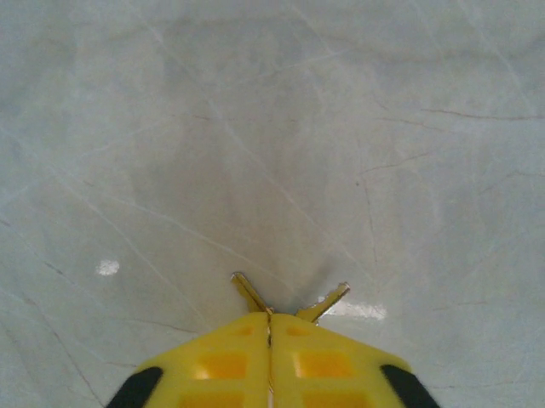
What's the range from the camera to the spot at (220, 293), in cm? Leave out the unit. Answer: 9.2
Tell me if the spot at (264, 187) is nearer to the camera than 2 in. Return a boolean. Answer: False
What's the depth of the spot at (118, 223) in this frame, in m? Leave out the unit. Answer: 0.082
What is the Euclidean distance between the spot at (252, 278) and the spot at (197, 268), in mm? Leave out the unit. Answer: 15
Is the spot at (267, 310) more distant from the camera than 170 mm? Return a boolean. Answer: False
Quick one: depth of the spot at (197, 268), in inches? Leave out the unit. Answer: 3.5
